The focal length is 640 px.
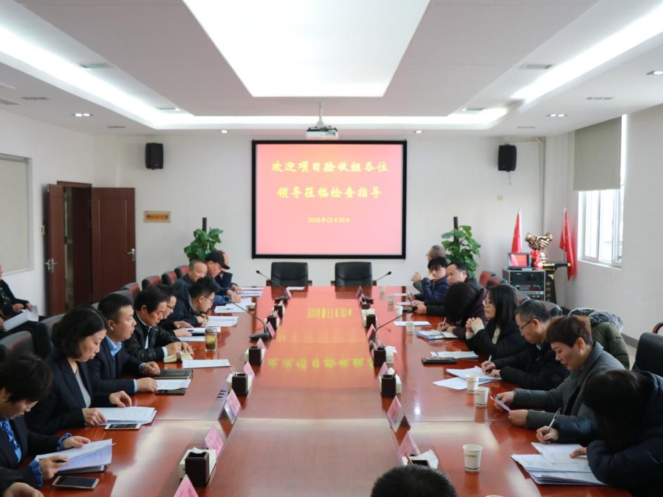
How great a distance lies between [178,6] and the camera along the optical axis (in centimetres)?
374

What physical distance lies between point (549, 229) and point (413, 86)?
480 cm

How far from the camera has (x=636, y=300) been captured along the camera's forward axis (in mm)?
7483

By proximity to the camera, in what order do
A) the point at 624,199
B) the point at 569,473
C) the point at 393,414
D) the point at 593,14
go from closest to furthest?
the point at 569,473
the point at 393,414
the point at 593,14
the point at 624,199

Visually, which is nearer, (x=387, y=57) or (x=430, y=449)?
(x=430, y=449)

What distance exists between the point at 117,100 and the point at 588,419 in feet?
23.0

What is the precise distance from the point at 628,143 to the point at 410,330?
14.8ft

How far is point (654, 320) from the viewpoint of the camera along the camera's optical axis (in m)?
7.06

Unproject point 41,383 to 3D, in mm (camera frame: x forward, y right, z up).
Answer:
(2102, -951, -442)

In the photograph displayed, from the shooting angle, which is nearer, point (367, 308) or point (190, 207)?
point (367, 308)

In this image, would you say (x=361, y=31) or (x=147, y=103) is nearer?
(x=361, y=31)

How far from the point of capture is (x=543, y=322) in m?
3.39

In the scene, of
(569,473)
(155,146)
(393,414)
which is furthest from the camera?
(155,146)

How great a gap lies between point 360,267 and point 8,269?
4.27m

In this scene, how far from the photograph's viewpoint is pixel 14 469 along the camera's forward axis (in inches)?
83.2

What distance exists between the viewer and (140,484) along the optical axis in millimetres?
2111

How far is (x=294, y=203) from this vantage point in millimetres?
10167

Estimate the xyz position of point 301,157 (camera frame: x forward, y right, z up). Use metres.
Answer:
(10.11, -0.48, 1.44)

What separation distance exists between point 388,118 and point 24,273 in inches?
206

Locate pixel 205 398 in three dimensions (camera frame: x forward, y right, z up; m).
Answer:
(3.12, -0.61, -0.73)

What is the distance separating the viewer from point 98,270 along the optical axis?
10.0 m

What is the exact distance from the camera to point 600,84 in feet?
19.0

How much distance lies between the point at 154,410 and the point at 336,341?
184cm
